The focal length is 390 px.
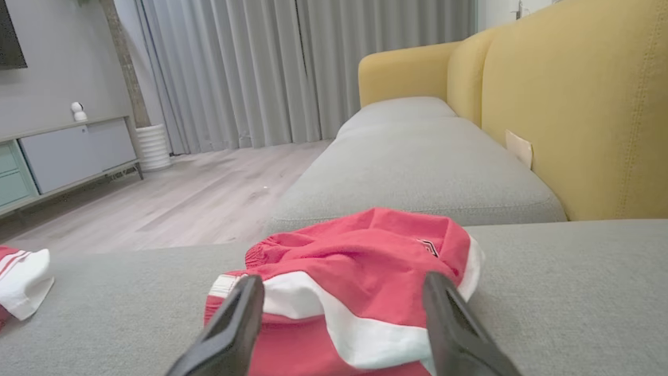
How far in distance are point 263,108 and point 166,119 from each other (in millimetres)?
1076

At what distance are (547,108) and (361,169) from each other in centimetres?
40.6

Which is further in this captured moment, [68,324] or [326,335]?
[68,324]

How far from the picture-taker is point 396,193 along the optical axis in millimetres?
737

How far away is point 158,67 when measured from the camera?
413.1 cm

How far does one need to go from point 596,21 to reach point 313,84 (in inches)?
135.47

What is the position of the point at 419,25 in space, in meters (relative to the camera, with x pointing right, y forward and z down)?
(0.759, 3.708, -1.415)

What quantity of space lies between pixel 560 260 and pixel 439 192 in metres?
0.36

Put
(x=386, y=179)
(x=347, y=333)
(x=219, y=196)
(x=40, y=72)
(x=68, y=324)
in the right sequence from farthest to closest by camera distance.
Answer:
1. (x=40, y=72)
2. (x=219, y=196)
3. (x=386, y=179)
4. (x=68, y=324)
5. (x=347, y=333)

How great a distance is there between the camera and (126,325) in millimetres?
343

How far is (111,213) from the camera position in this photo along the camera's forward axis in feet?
7.68

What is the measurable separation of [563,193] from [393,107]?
1.69 m

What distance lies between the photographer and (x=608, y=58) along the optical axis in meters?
0.60

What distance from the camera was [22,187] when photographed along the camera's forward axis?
2.17 m

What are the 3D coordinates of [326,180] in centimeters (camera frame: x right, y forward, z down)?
(-1.7, 86.2, -1.5)

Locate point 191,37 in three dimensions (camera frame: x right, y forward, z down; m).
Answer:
(-1.358, 4.008, -1.420)

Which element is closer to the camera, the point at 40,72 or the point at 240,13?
the point at 40,72

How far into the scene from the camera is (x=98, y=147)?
9.057ft

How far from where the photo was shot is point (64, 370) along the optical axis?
0.958 feet

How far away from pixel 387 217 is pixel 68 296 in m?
0.37

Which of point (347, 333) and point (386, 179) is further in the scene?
point (386, 179)

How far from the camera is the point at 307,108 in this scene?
4.03 metres

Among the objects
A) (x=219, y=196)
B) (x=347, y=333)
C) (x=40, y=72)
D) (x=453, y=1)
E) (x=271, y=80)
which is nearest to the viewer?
(x=347, y=333)
